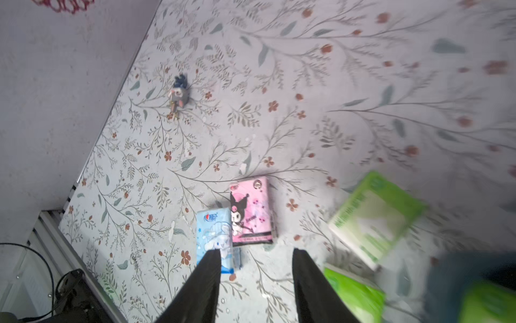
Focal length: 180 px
Seen from the wrist camera, the green pack at <361, 295> is offset from the fingertips by 4 inches right.
To bring the tool in line with the light blue pack at <214, 220>, nudge it left.
Counting only the direction the gripper points, the pink pack at <250, 197> is ahead of the jaw tips by 5 inches.
The sideways correction needed to align the end effector with the green-and-white pack at <369, 222> is 4 inches right.
Viewed through the wrist-mounted camera, the green pack at <361, 295> is displaced vertically from the gripper's boresight by 3 inches down.
